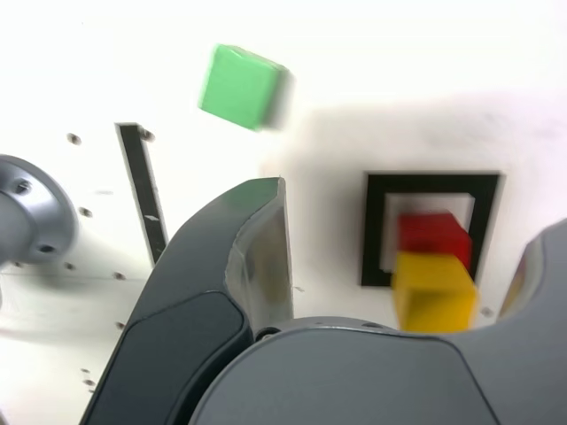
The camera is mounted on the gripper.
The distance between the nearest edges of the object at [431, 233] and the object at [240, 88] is 0.12 metres.
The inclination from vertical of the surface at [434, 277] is 1 degree.
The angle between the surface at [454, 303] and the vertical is 87 degrees.
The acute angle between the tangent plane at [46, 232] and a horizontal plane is 33 degrees.
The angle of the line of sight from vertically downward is 27 degrees.
